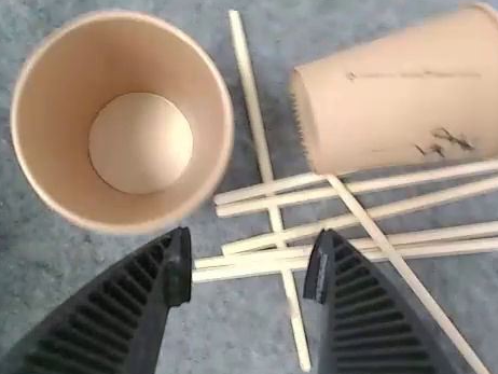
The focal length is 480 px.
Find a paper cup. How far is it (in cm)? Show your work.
Location: (436, 91)
Edges: (399, 32), (426, 160)
Apparent size = √((426 - 399)² + (160 - 32)²) = 131 px
Real size ≈ 5.9 cm
Distance from the camera = focal length · real size / apparent size = 480 · 5.9 / 131 = 21.6 cm
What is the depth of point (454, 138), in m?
0.213
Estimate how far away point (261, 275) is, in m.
0.255
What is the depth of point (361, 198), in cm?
26.2
